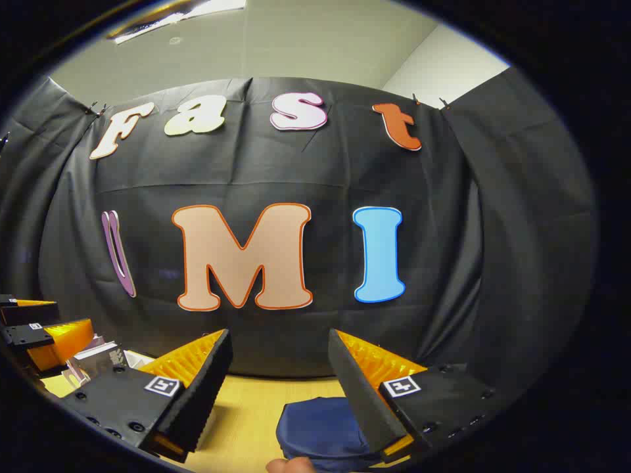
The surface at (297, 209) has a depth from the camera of 52.4 cm.
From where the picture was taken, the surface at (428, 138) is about 65.9 cm away.
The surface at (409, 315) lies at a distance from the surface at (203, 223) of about 63.6 cm.
